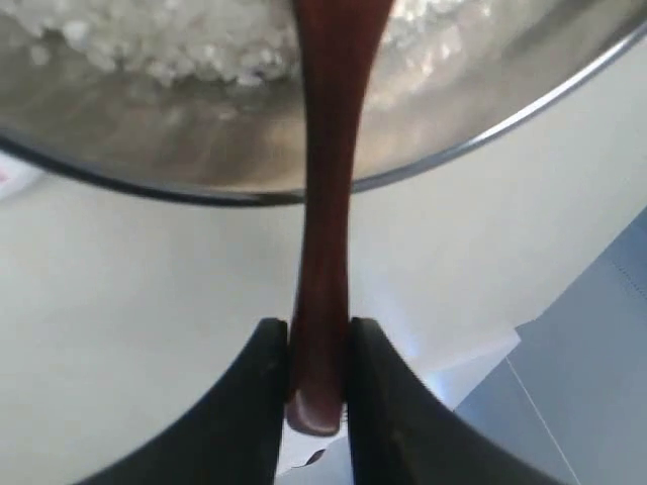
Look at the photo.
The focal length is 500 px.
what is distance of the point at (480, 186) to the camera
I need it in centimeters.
approximately 25.9 centimeters
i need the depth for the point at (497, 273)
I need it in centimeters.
approximately 38.7 centimeters
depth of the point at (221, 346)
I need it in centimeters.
approximately 30.2 centimeters
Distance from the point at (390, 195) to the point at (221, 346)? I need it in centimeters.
approximately 14.5 centimeters
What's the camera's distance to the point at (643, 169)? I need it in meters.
approximately 0.324 meters
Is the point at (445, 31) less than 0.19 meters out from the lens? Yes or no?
yes
